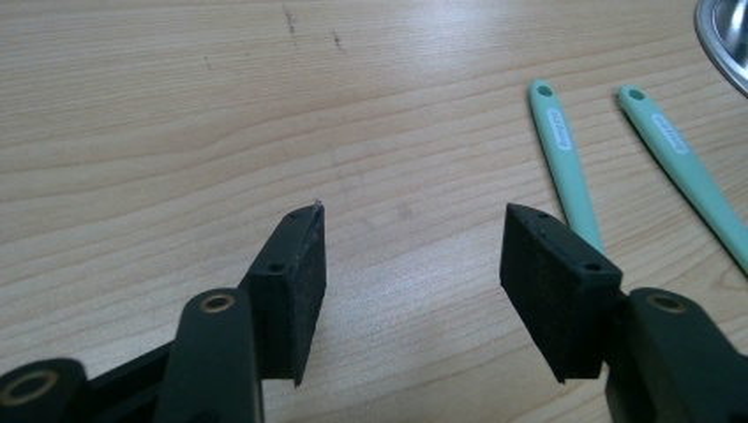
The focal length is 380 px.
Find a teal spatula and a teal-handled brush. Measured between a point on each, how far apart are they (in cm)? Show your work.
Teal spatula: at (685, 163), depth ≈ 17.3 cm
Teal-handled brush: at (561, 150), depth ≈ 16.8 cm
Offset across the image ≈ 6.0 cm
Depth offset = 17.3 − 16.8 = 0.5 cm
Total distance = √(offset across the image² + depth offset²) = √(6.0² + 0.5²) = 6.0 cm
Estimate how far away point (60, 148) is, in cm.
14.7
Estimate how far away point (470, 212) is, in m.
0.16
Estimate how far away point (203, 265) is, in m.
0.13
